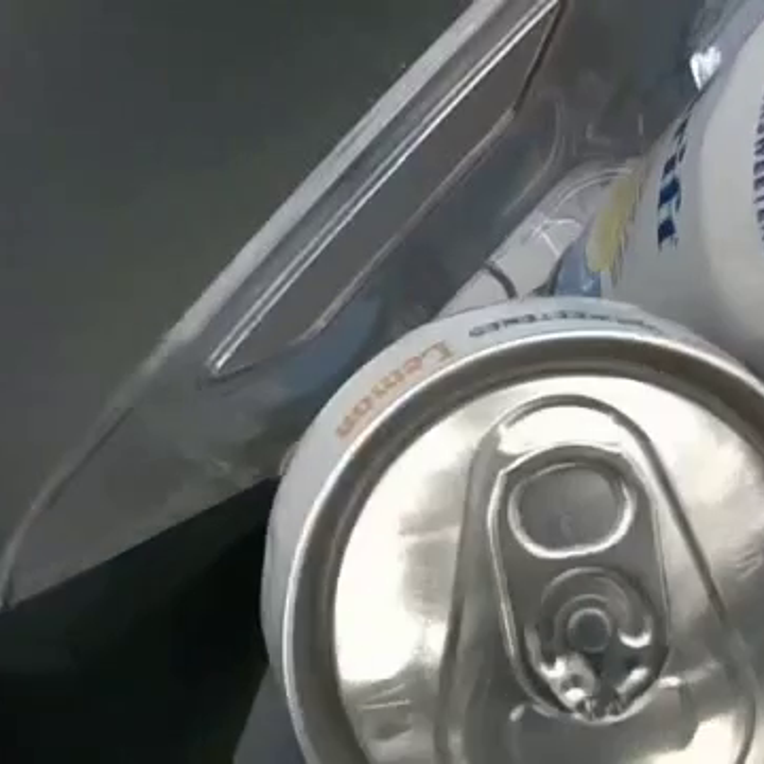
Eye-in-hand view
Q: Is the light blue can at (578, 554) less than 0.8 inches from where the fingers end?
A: no
